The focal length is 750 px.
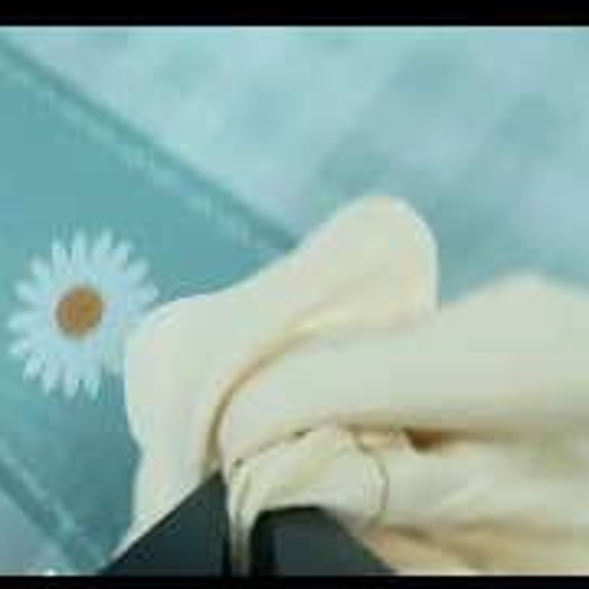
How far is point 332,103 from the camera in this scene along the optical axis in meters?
0.51

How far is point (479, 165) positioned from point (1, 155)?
0.37m

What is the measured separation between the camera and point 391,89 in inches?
19.56

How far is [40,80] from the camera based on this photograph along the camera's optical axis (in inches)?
23.49

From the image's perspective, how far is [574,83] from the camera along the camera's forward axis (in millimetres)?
460

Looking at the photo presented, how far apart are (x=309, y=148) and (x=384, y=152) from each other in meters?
0.05

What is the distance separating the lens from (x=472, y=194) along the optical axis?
0.46 m

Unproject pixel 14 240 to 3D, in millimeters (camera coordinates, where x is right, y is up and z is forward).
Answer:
(-213, 41, 561)

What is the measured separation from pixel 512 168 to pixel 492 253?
0.05 m

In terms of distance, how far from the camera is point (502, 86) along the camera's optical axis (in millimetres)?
473

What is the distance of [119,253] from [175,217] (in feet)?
0.16

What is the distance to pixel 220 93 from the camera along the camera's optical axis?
0.54m

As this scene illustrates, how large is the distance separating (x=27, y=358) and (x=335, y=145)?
0.26 meters

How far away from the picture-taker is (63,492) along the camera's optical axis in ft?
1.60

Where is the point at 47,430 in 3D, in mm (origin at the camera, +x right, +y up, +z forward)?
(-171, -94, 505)

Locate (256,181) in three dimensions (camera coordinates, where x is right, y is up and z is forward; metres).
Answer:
(-0.026, 0.076, 0.509)

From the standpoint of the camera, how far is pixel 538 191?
44.5cm

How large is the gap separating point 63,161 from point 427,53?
0.898 feet
